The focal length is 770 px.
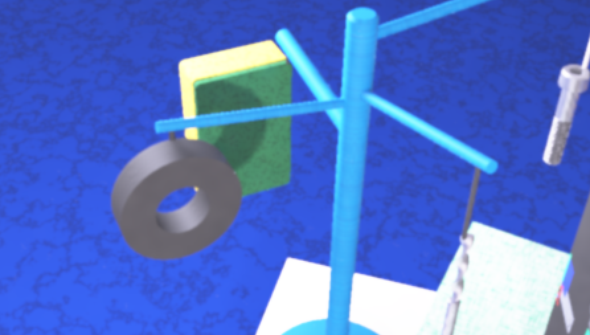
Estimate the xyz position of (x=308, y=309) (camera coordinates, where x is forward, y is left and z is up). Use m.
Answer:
(0.697, -0.012, -0.126)

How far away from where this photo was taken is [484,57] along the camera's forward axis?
8.889ft

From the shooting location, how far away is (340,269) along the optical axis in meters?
0.540

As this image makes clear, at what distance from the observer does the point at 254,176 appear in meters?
0.596

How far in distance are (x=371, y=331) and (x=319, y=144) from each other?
165.3 cm

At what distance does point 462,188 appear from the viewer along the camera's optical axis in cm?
215.8

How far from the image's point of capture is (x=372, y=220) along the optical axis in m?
2.048

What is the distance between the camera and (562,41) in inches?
110.39

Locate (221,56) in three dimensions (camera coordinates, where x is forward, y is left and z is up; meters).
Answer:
(0.553, 0.053, 0.080)

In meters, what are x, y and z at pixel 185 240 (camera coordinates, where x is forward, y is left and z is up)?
(0.442, 0.063, -0.042)

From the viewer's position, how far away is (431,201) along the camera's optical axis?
2112mm

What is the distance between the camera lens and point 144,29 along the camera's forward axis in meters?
2.829

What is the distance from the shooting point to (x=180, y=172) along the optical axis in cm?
41.0
